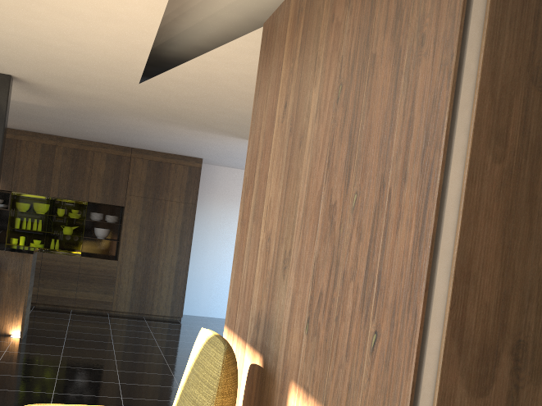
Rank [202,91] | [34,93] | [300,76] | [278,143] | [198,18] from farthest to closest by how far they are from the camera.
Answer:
[34,93], [202,91], [198,18], [278,143], [300,76]

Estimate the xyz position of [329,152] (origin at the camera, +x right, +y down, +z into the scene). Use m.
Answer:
(0.20, -0.17, 2.57)

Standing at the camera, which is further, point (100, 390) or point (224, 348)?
point (100, 390)

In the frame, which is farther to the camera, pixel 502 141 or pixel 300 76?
pixel 300 76

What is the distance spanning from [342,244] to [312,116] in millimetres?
717

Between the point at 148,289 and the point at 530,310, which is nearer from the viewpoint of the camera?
the point at 530,310

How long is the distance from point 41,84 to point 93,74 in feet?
3.53

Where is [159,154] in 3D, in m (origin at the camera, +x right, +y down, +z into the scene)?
(-1.80, -0.78, 11.89)

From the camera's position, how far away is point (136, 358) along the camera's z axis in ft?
26.8

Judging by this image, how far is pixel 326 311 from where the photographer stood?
2350 millimetres

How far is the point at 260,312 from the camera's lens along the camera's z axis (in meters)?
3.22

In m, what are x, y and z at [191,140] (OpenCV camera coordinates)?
(-1.06, -0.83, 9.84)

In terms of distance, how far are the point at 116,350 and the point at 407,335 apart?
7185 mm

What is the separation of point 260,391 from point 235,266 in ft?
3.25

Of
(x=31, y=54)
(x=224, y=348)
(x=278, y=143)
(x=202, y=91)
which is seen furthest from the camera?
(x=202, y=91)

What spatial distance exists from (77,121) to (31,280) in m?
2.12

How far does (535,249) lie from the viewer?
175cm

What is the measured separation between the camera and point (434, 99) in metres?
1.80

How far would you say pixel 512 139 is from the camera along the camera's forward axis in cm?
174

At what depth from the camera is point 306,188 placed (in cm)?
279

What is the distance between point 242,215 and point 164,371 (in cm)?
419

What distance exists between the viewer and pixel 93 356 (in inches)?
312

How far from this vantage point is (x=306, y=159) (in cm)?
284
